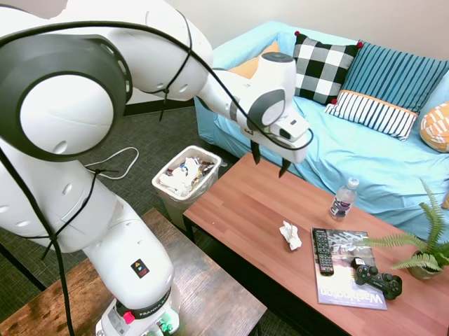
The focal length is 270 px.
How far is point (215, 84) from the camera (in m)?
0.58
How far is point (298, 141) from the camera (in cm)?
64.5
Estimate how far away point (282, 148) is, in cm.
69.7
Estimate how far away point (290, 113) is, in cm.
64.3
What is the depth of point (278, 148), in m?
0.71
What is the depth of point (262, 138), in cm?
73.3
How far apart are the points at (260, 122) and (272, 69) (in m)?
0.11
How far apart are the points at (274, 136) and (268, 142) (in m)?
0.03
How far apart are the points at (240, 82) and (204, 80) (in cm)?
19.8
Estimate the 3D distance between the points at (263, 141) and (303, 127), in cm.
12.7
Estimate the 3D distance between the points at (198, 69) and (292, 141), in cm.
35.5
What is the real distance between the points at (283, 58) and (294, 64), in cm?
3.3
